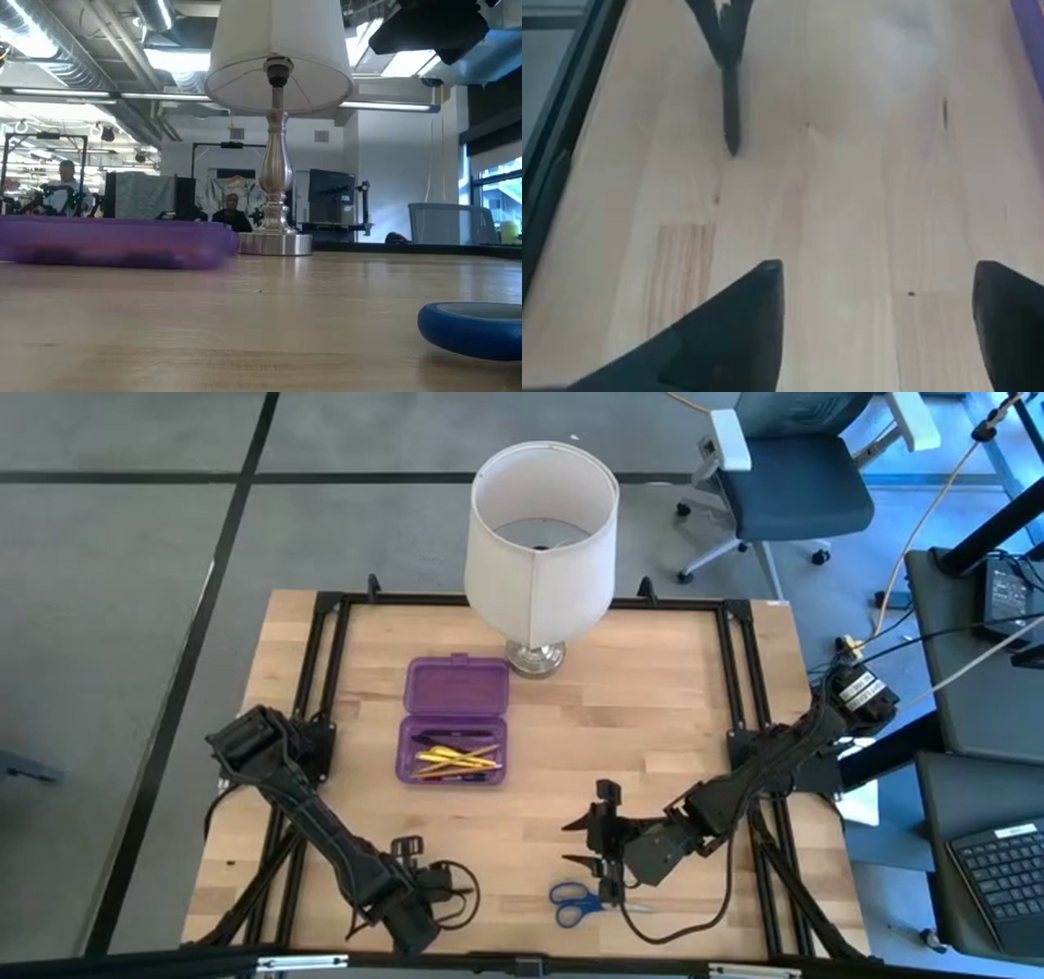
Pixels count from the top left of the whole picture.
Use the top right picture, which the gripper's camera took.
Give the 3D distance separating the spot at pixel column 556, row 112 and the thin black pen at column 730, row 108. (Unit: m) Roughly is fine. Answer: I'd say 0.11 m.
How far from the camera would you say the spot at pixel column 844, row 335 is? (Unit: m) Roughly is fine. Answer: Around 0.25 m.
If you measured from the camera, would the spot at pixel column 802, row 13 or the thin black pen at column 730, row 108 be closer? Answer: the thin black pen at column 730, row 108
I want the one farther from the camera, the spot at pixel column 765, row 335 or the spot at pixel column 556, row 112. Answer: That's the spot at pixel column 556, row 112.
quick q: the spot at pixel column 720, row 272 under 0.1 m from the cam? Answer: No.
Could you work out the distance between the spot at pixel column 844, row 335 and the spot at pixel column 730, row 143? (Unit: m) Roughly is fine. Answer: It comes to 0.14 m.
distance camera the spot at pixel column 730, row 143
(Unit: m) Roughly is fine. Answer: About 0.33 m from the camera.
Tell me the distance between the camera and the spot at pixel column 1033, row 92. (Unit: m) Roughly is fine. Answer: The spot at pixel column 1033, row 92 sits about 0.33 m away.
